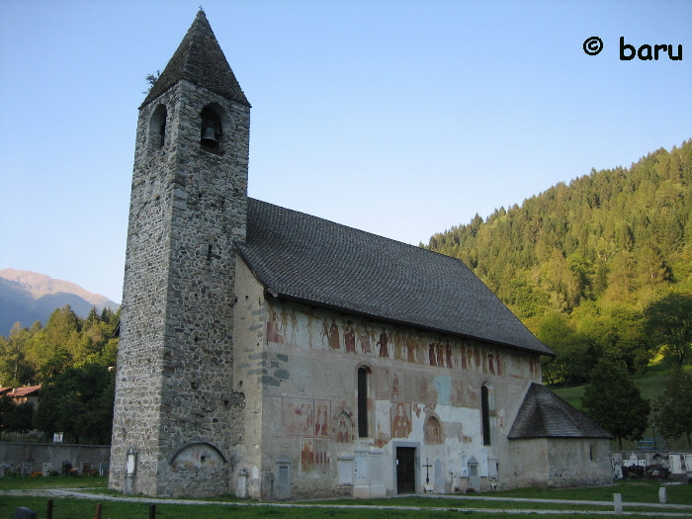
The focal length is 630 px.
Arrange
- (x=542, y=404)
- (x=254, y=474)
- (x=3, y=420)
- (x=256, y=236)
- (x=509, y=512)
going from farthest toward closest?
(x=3, y=420), (x=542, y=404), (x=256, y=236), (x=254, y=474), (x=509, y=512)

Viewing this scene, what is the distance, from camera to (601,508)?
18.7m

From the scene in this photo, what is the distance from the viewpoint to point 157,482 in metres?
20.0

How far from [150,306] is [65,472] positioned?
20.1 m

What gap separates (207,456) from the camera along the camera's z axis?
2155cm

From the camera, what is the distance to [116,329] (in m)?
26.0

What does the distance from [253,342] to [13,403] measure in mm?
50053

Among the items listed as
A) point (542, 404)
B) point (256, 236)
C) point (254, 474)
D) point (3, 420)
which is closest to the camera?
point (254, 474)

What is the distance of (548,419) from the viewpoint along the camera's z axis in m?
30.9

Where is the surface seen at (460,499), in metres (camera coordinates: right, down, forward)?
(4.23, 8.89, 23.38)

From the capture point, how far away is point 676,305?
79.5 m

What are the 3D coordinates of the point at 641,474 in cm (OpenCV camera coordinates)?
(1714, 1246, 3669)

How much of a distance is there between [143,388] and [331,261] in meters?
9.92

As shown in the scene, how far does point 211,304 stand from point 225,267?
5.43 ft

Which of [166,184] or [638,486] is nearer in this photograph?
[166,184]

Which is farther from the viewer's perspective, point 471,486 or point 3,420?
point 3,420

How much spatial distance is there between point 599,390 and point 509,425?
1797 cm

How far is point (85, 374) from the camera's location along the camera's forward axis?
62.8 meters

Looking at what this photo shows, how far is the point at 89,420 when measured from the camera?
52.4 meters

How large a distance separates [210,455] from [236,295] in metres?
5.81

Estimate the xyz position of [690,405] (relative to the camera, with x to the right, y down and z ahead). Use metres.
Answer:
(23.38, 9.93, 42.88)

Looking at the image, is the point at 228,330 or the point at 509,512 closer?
the point at 509,512

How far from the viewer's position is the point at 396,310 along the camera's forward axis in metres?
27.0
